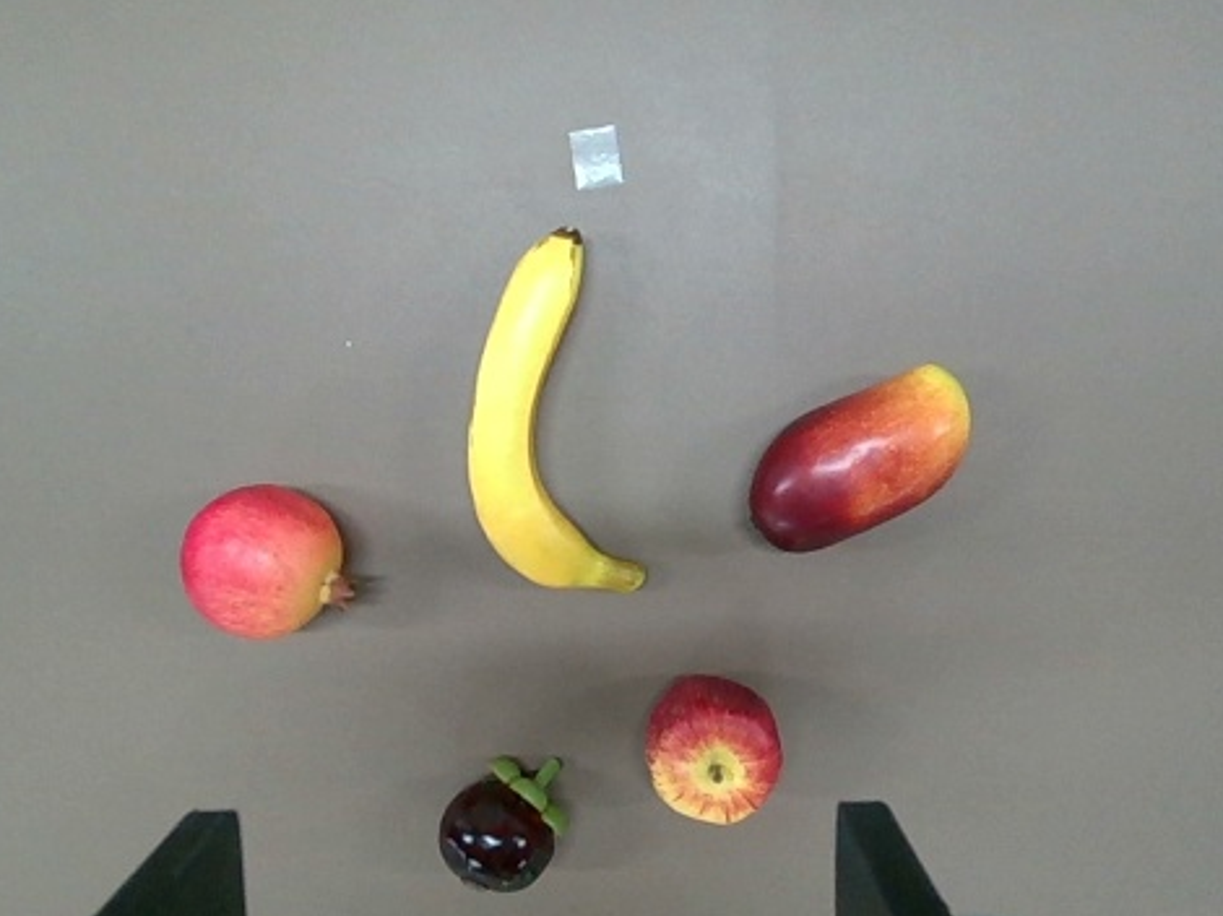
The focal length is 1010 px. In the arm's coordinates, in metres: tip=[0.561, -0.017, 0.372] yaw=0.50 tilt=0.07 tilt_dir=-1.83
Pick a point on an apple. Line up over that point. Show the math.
Apple: at (711, 745)
Where the gripper would land: (624, 467)
Offset right in the picture: about 0.043 m
Offset up in the picture: about -0.126 m
Picture right, in the arm's axes = (cos(yaw), sin(yaw)) = (cos(0.50), sin(0.50)) = (0.878, 0.479)
Picture up, in the arm's axes = (-sin(yaw), cos(yaw)) = (-0.479, 0.878)
Move = offset right * picture right + offset up * picture up = 0.043 * (0.878, 0.479) + (-0.126) * (-0.479, 0.878) = (0.098, -0.090) m
New position = tip + move = (0.561, -0.017) + (0.098, -0.090) = (0.659, -0.107) m
Distance to move = sqrt(0.098^2 + (-0.090)^2) = 0.133 m
Lined up to begin with (within 0.02 m)? 0.133 >= 0.02, so no
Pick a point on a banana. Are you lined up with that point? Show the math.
Banana: at (526, 425)
Where the gripper would land: (624, 467)
Offset right in the picture: about -0.048 m
Offset up in the picture: about 0.026 m
Picture right, in the arm's axes = (cos(yaw), sin(yaw)) = (cos(0.50), sin(0.50)) = (0.878, 0.479)
Picture up, in the arm's axes = (-sin(yaw), cos(yaw)) = (-0.479, 0.878)
Move = offset right * picture right + offset up * picture up = -0.048 * (0.878, 0.479) + 0.026 * (-0.479, 0.878) = (-0.055, 0.000) m
New position = tip + move = (0.561, -0.017) + (-0.055, 0.000) = (0.506, -0.017) m
Distance to move = sqrt((-0.055)^2 + 0.000^2) = 0.055 m
Lined up (within 0.02 m)? 0.055 >= 0.02, so no
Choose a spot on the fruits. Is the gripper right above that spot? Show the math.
Fruits: at (498, 836)
Where the gripper would land: (624, 467)
Offset right in the picture: about -0.066 m
Offset up in the picture: about -0.184 m
Picture right, in the arm's axes = (cos(yaw), sin(yaw)) = (cos(0.50), sin(0.50)) = (0.878, 0.479)
Picture up, in the arm's axes = (-sin(yaw), cos(yaw)) = (-0.479, 0.878)
Move = offset right * picture right + offset up * picture up = -0.066 * (0.878, 0.479) + (-0.184) * (-0.479, 0.878) = (0.030, -0.193) m
New position = tip + move = (0.561, -0.017) + (0.030, -0.193) = (0.591, -0.210) m
Distance to move = sqrt(0.030^2 + (-0.193)^2) = 0.195 m
Lined up (within 0.02 m)? 0.195 >= 0.02, so no
